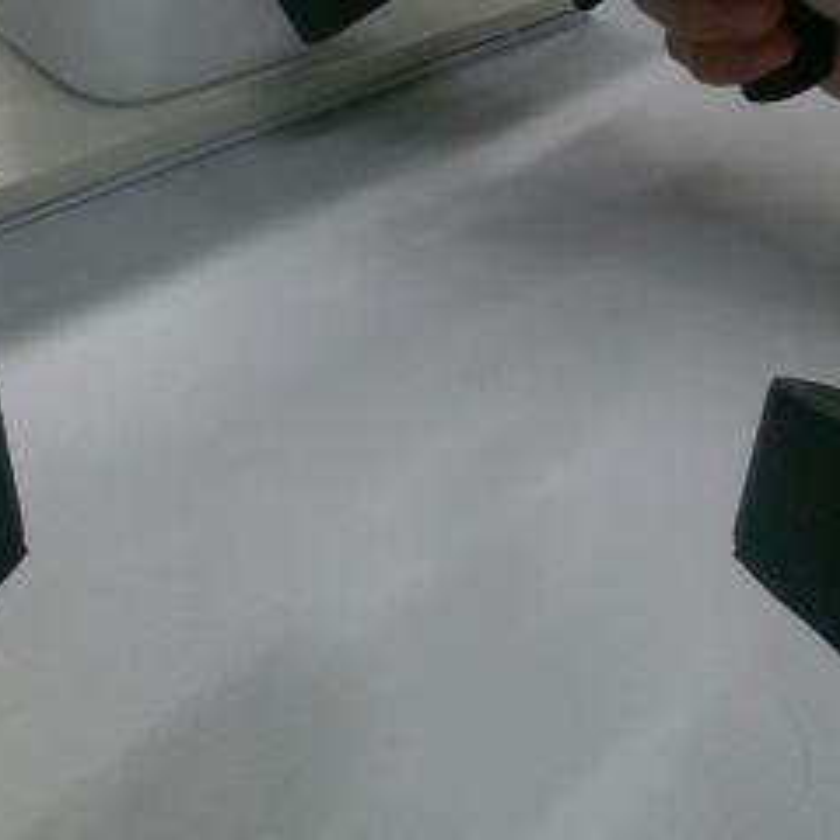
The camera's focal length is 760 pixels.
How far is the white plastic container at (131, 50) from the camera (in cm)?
24.7
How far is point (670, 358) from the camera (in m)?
0.207
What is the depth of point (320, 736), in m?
0.137
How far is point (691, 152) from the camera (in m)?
0.278
